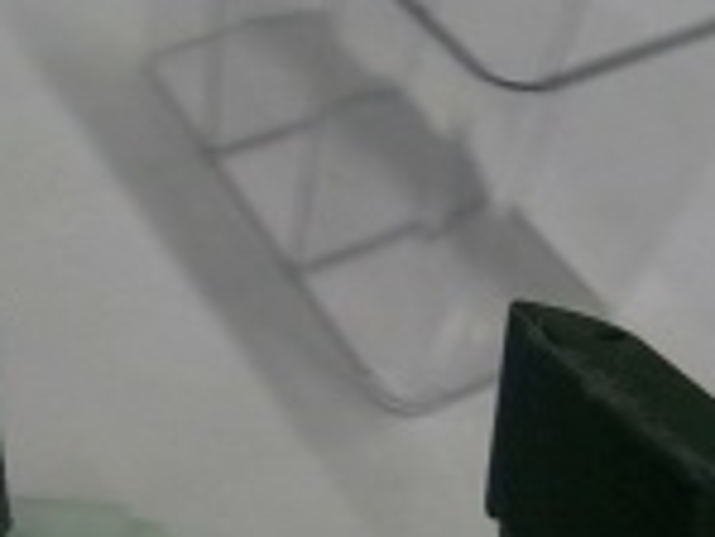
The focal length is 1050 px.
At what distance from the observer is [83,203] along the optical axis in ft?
0.795

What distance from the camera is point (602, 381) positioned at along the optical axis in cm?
8.9

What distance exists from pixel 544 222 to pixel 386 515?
0.063 metres

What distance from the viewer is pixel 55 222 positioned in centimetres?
23.6

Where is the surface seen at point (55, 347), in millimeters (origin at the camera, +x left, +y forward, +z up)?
(64, 214, -17)

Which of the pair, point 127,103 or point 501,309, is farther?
point 127,103

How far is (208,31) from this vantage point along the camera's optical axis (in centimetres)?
22.7

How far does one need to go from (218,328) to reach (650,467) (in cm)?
15.2

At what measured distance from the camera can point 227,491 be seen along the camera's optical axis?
0.200m

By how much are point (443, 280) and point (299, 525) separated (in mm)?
55

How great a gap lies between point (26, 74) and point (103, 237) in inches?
2.41

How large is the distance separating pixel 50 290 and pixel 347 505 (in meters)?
0.080

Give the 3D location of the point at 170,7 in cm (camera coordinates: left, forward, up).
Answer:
(4.4, 24.4, 6.1)

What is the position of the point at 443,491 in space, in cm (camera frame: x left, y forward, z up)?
(-1.6, 20.7, -4.3)

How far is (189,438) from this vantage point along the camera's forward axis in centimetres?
20.5

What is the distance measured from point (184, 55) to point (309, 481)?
10.6 centimetres

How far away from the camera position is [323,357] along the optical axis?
224 millimetres

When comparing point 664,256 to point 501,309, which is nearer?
point 501,309

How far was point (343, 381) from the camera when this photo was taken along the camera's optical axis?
0.722 feet

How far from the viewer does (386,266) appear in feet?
0.644
